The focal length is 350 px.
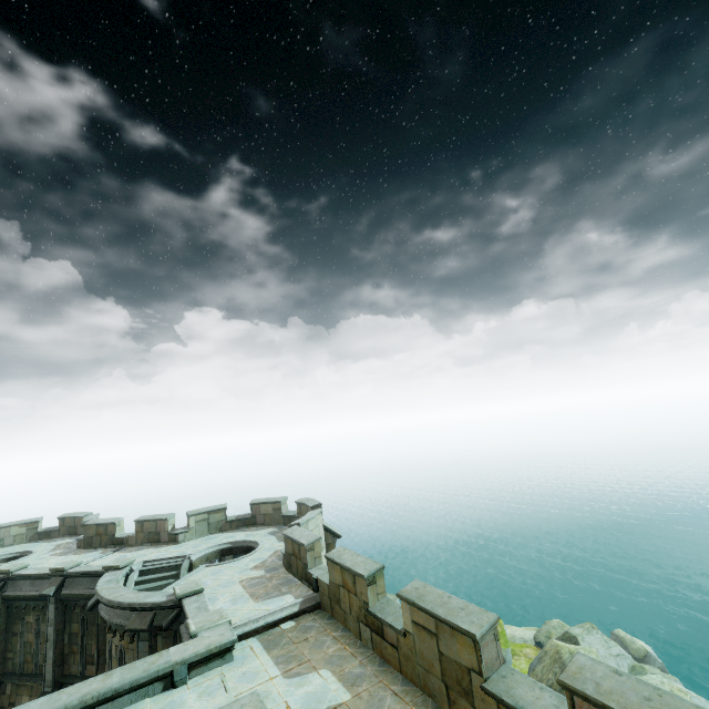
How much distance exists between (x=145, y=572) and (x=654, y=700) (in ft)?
64.3

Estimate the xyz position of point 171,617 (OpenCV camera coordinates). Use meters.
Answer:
(-6.40, 9.18, 12.37)

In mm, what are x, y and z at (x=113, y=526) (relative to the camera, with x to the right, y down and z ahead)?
(-14390, 10288, 21172)

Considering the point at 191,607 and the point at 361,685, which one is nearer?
the point at 361,685

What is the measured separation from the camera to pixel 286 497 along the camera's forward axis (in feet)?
72.4

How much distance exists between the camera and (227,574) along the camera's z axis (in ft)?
48.1

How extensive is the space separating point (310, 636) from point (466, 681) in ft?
17.1

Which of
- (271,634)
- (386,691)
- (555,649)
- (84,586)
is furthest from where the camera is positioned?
(555,649)

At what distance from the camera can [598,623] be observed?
44.4 m

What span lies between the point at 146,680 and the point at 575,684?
9220mm

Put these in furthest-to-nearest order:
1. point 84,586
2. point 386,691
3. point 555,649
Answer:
point 555,649 > point 84,586 > point 386,691

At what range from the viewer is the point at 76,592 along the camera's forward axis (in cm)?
1672

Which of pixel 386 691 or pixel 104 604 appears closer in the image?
pixel 386 691

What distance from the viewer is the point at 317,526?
16.8m

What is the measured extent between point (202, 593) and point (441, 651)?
948cm

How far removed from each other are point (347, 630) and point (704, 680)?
149 ft

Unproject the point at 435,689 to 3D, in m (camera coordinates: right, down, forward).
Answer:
(1.67, 6.86, 7.25)

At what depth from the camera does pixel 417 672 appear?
7734 mm

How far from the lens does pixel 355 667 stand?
8609mm

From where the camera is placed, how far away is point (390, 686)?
786cm

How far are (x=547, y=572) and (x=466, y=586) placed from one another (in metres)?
16.1

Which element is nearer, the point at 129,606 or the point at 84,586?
the point at 129,606

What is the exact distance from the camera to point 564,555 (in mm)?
69250
